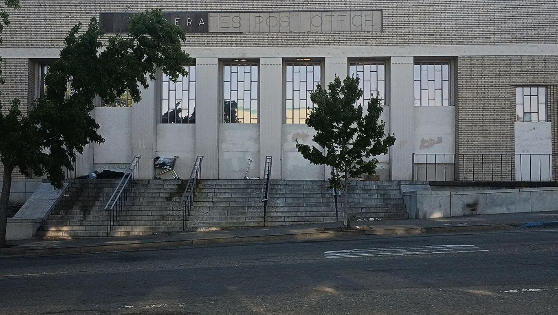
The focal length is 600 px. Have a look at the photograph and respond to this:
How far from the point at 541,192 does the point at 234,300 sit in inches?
625

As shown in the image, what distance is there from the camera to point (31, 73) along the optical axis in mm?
25813

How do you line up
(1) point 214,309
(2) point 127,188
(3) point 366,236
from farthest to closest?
1. (2) point 127,188
2. (3) point 366,236
3. (1) point 214,309

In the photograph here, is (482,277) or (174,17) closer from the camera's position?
(482,277)

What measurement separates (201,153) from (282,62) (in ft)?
17.2

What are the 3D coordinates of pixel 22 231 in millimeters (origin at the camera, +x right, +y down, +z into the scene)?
(-8664, 2493, 20043)

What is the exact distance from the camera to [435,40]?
84.2 feet

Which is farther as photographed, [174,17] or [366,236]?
[174,17]

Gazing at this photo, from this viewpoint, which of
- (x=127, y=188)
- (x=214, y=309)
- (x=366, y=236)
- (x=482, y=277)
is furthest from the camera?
(x=127, y=188)

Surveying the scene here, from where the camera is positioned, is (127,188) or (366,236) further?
(127,188)

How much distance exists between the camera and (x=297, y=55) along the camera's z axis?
84.7 ft

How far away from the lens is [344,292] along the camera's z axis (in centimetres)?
860

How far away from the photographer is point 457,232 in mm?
17016

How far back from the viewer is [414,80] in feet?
86.4

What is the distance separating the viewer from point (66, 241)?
19.0m

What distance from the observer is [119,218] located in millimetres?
21480

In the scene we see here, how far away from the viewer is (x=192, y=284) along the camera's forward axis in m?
9.79

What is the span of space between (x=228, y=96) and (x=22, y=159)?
11.2m

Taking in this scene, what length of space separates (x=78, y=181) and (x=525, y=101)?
1875 cm

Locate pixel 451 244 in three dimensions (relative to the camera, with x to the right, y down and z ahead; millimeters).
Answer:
(3742, 1888, 13269)

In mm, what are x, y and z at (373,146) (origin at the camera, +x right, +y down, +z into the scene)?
(2948, -345, 18940)

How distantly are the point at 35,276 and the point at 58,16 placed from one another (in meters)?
17.3

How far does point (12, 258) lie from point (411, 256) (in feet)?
33.8
